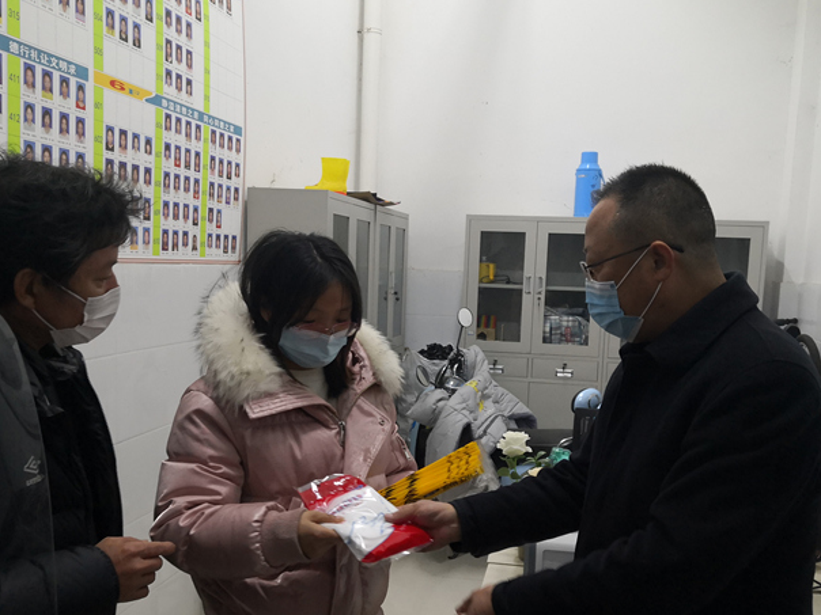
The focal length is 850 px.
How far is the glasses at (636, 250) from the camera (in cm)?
127.0
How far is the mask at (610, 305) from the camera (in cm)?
125.0
